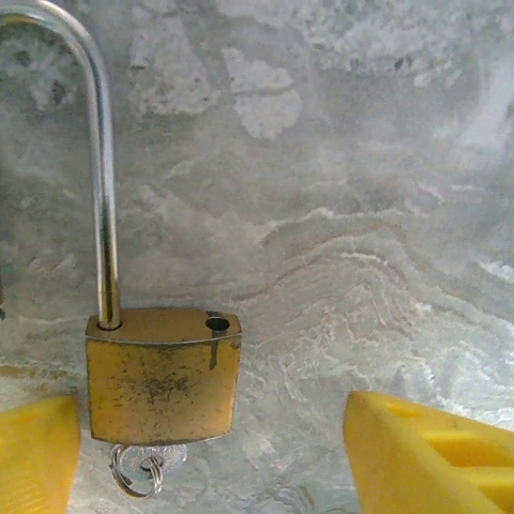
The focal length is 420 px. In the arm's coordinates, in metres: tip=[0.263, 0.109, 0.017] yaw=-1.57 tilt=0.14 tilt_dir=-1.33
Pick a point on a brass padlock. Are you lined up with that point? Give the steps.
Brass padlock: pixel (162, 375)
Going straight down, the gripper lands at: (212, 415)
Gap right in the image ≈ -0.011 m
Gap up in the image ≈ 0.018 m
Image right, in the arm's axes = (cos(yaw), sin(yaw)) = (cos(-1.57), sin(-1.57)) = (0.001, -1.000)
Image up, in the arm's axes = (-sin(yaw), cos(yaw)) = (1.000, 0.001)
Move = gap right · image right + gap up · image up = -0.011 · (0.001, -1.000) + 0.018 · (1.000, 0.001) = (0.018, 0.011) m
Target = tip + move = (0.263, 0.109) + (0.018, 0.011) = (0.281, 0.120) m
Length of the move = √(0.018² + 0.011²) = 0.021 m
Lined up (within 0.02 m)? 0.021 ≥ 0.02, so no
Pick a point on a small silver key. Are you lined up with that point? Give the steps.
Small silver key: pixel (145, 462)
Going straight down, the gripper lands at: (212, 415)
Gap right in the image ≈ -0.017 m
Gap up in the image ≈ -0.016 m
Image right, in the arm's axes = (cos(yaw), sin(yaw)) = (cos(-1.57), sin(-1.57)) = (0.001, -1.000)
Image up, in the arm's axes = (-sin(yaw), cos(yaw)) = (1.000, 0.001)
Move = gap right · image right + gap up · image up = -0.017 · (0.001, -1.000) + (-0.016) · (1.000, 0.001) = (-0.016, 0.017) m
Target = tip + move = (0.263, 0.109) + (-0.016, 0.017) = (0.247, 0.126) m
Length of the move = √((-0.016)² + 0.017²) = 0.023 m
Lined up (within 0.02 m)? 0.023 ≥ 0.02, so no
